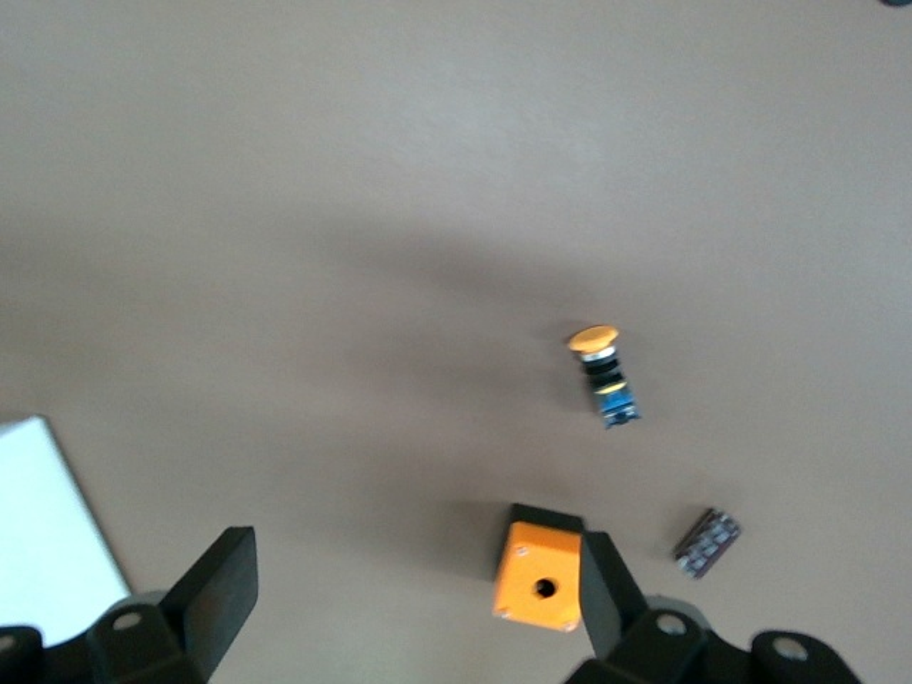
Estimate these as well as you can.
**Estimate how far the orange cube @ (540, 570) sits to the left or right of the gripper tips.**
right 8.2 centimeters

**How far does the camera sit from the orange cube @ (540, 570)?**
46.5 centimeters

**on the wrist cam picture how far up or down is the orange cube @ (540, 570) from where the fingers aim**
down 16.6 centimeters

